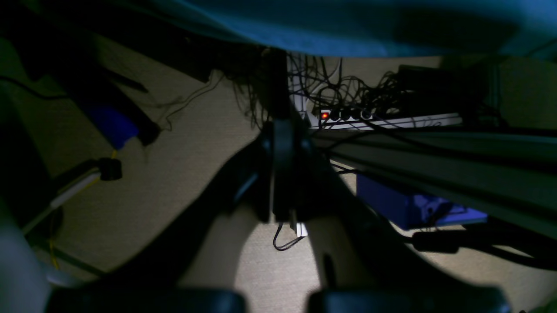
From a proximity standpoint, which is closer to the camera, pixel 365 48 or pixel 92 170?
pixel 365 48

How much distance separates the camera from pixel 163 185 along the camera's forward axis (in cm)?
83.6

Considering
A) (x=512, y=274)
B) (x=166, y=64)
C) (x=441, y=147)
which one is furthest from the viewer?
(x=512, y=274)

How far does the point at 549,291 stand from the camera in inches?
48.41

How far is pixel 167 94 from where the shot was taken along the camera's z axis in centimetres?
80.6

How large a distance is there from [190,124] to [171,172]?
18.1 centimetres

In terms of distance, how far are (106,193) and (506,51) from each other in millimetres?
1030

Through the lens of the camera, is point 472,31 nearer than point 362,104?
Yes

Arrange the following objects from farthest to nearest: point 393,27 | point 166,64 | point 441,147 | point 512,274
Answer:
point 512,274, point 166,64, point 441,147, point 393,27

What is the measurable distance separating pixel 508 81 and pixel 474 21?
3.615 feet

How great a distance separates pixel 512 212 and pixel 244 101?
78.2cm

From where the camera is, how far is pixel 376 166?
1.029 feet

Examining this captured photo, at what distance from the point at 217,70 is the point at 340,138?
0.585 metres

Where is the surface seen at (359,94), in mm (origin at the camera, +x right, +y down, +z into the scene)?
(289, -244, 892)

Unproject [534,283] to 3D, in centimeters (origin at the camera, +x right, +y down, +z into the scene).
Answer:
(131.5, 65.4, 120.5)

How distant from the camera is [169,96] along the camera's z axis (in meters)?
0.808

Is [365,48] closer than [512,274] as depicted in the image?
Yes

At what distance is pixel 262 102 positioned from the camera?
85.4cm

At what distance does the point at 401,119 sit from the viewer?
90.7cm

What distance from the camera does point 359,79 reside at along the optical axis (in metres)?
0.885

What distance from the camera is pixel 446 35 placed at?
0.166 meters

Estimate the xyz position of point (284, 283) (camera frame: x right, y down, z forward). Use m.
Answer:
(0.007, 0.500, 0.944)

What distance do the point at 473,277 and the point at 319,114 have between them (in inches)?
44.13
